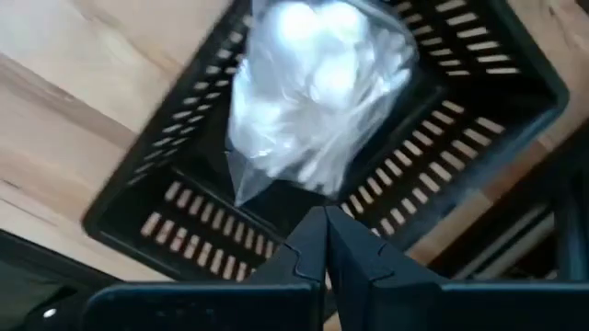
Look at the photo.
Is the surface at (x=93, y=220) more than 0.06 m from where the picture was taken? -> yes
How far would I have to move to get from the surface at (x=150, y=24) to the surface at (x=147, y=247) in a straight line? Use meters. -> 0.096 m or so.
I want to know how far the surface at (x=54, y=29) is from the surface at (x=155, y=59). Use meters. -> Looks like 0.042 m.
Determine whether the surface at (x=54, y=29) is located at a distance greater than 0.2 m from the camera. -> no
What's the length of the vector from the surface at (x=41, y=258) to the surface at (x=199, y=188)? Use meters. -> approx 0.103 m
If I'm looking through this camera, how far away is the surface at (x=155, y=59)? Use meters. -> It's 0.135 m away.
